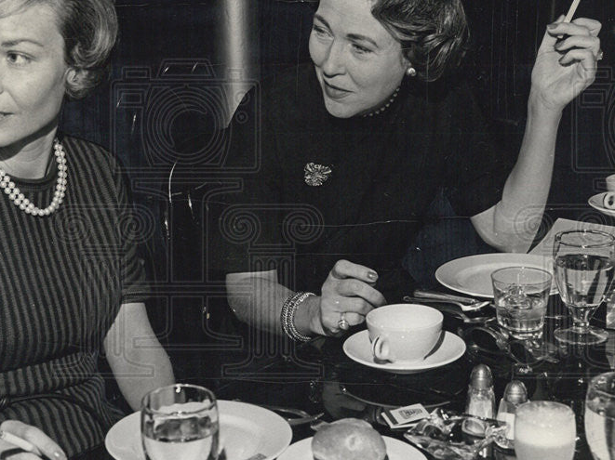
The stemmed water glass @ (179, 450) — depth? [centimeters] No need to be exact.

135

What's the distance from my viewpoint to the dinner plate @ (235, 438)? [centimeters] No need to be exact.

149

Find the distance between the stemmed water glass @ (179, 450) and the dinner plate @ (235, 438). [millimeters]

153

